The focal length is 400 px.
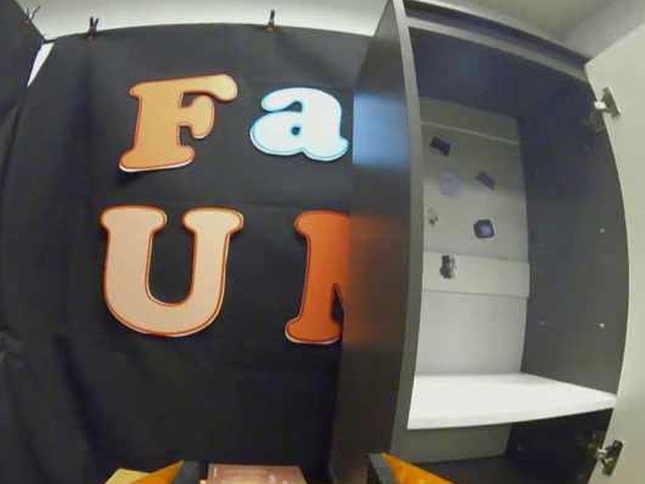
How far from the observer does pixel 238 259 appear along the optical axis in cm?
76.2

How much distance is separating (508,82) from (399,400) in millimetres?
610

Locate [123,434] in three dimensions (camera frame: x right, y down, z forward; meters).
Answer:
(-0.445, 0.485, 0.694)

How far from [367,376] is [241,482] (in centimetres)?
30.4

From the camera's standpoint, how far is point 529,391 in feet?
1.51

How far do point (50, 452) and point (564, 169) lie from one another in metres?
1.28

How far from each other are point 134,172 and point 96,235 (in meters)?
0.18

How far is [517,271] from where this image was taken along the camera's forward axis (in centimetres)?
67.1

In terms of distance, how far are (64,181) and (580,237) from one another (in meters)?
1.05

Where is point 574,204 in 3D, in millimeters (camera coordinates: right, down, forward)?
(430, -86, 564)

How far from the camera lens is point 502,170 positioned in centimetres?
71.9

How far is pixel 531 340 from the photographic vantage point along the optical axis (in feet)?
2.08

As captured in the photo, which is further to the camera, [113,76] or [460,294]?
[113,76]

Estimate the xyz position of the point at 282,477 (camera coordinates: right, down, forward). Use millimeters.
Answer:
(-59, 446, 543)

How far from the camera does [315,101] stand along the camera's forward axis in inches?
34.79

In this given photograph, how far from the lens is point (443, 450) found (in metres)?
0.59

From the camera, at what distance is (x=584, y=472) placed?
385 mm

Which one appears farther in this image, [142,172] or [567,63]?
[142,172]

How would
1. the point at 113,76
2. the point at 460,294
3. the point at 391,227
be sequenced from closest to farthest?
the point at 391,227 → the point at 460,294 → the point at 113,76

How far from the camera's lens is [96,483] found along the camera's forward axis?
0.67 m

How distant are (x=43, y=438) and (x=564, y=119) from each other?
1325 mm

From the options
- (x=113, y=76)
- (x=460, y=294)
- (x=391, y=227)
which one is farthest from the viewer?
(x=113, y=76)
